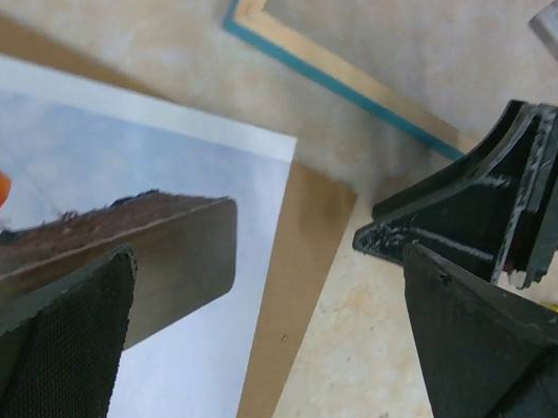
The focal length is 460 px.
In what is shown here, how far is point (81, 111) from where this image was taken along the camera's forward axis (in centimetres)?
24.6

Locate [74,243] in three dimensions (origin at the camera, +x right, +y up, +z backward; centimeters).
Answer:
(-11.4, -1.9, -25.0)

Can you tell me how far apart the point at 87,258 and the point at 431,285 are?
0.20 metres

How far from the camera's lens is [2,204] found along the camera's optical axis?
23.5cm

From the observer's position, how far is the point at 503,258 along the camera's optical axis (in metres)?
0.23

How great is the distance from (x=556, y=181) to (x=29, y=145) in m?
0.27

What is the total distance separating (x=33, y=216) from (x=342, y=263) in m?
0.20

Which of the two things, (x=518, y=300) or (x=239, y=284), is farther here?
(x=239, y=284)

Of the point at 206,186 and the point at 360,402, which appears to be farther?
the point at 360,402

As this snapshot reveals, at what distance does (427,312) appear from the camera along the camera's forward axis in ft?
0.41

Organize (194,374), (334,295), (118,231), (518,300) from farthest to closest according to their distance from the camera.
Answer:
(334,295)
(194,374)
(118,231)
(518,300)

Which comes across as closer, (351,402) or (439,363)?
(439,363)

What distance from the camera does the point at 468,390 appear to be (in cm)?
10.1

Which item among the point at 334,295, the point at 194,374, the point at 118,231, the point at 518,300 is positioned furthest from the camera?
the point at 334,295

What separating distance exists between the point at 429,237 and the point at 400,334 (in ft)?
0.43

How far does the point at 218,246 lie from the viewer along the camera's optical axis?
285 mm

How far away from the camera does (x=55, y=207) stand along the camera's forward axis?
245 mm

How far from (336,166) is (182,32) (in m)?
0.14

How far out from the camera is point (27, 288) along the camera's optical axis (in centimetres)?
24.4

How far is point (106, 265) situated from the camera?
121 millimetres

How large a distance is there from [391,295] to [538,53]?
0.822ft

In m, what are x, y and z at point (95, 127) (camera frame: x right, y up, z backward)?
(-0.103, 0.045, -0.250)

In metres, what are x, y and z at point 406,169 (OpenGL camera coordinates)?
(0.096, 0.030, -0.345)
